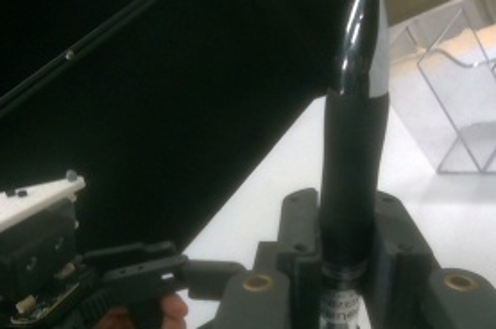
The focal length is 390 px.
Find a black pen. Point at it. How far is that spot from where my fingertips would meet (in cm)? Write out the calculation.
Where the fingertips would meet: at (334, 215), depth ~ 11.2 cm
Black pen: at (359, 92), depth ~ 7.3 cm
Ahead = object depth - fingertip depth = 7.3 - 11.2 = -3.9 cm
Right of the fingertips ~ 0.2 cm
Down from the fingertips ~ -2.6 cm
Distance = sqrt(ahead**2 + right**2 + down**2) = sqrt((-3.9)**2 + 0.2**2 + (-2.6)**2) = 4.7 cm
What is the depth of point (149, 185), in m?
1.220
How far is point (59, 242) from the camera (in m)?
0.219
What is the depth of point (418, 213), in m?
0.288
